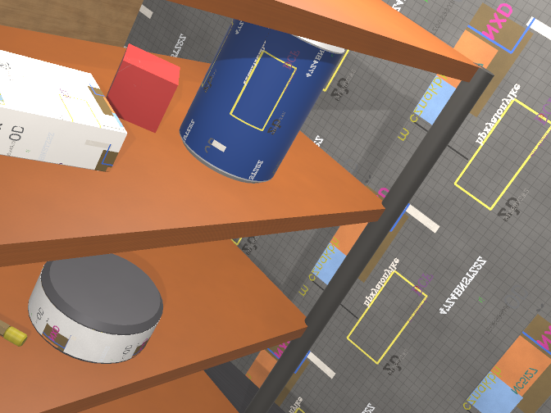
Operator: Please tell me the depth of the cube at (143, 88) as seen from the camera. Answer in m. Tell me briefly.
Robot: The cube at (143, 88) sits about 0.450 meters away.
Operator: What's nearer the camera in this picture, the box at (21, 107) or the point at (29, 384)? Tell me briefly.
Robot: The box at (21, 107) sits closer.
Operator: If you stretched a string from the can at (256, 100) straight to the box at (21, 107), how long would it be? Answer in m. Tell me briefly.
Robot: Roughly 0.146 meters in a straight line.
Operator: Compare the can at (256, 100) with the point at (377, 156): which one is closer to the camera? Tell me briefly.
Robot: The can at (256, 100) is closer to the camera.
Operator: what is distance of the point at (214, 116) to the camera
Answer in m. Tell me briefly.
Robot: Approximately 0.447 meters.
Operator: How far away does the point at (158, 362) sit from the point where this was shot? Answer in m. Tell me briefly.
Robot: About 0.485 meters from the camera.
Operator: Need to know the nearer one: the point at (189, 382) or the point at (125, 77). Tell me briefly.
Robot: Going with the point at (125, 77).
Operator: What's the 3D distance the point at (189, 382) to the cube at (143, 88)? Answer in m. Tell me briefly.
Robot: It's about 0.345 meters.
